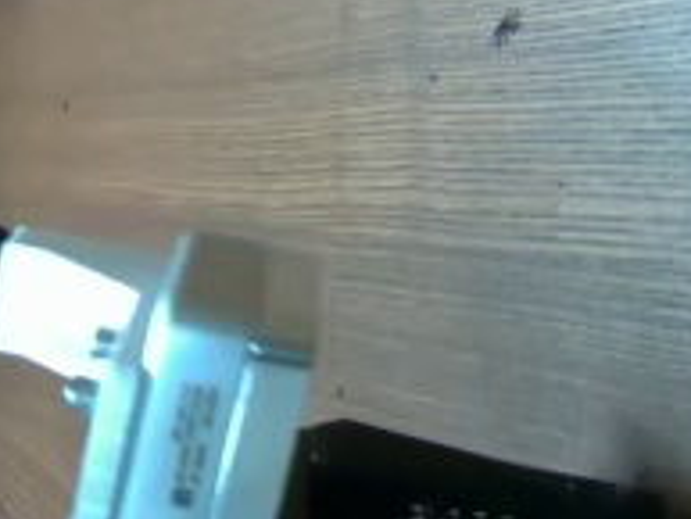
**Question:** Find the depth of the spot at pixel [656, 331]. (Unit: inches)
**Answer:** 10.5in

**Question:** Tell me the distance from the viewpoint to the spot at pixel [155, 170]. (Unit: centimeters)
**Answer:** 50.2cm

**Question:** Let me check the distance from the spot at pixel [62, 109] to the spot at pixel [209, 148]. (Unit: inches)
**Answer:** 6.2in

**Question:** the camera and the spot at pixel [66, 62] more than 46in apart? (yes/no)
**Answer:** no

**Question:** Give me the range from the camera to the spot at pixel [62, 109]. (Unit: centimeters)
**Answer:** 59.0cm

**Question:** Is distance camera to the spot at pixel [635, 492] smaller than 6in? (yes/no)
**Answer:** no

